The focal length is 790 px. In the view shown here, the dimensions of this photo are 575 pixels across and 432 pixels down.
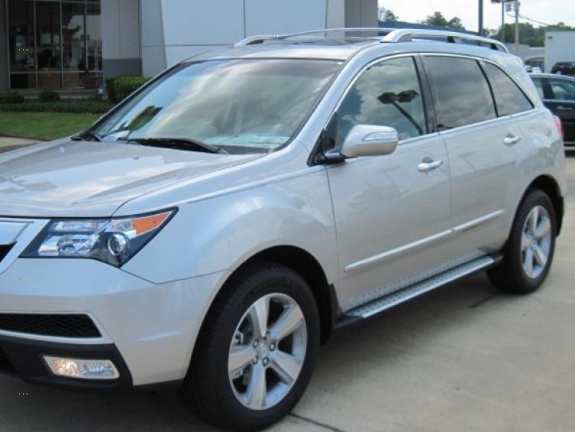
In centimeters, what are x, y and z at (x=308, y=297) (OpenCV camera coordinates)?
(10, 40, 391)

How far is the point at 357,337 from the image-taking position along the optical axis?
16.7 ft

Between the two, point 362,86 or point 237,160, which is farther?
point 362,86

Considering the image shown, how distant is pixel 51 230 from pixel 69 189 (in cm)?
32

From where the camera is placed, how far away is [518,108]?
5985 millimetres

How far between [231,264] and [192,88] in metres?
1.78

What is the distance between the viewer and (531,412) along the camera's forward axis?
13.3 feet

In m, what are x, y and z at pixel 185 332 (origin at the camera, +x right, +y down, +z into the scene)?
(-0.43, 0.49, 3.32)

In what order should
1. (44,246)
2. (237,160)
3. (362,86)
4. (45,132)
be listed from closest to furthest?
1. (44,246)
2. (237,160)
3. (362,86)
4. (45,132)

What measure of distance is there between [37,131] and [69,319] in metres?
14.8

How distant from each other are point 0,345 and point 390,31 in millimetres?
3283

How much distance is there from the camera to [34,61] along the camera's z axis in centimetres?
2935

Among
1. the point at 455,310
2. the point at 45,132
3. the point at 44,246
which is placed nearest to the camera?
the point at 44,246

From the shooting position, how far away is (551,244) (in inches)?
246

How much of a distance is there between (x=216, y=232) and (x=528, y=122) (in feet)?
11.1

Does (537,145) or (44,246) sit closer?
(44,246)

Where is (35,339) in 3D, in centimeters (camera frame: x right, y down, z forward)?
(-104, 51, 323)

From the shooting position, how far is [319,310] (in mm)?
4224

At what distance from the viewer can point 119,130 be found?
188 inches

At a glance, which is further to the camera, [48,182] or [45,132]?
[45,132]

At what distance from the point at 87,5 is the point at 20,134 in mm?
14809

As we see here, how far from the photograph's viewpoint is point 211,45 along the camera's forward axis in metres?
19.6

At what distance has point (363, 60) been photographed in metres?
4.60
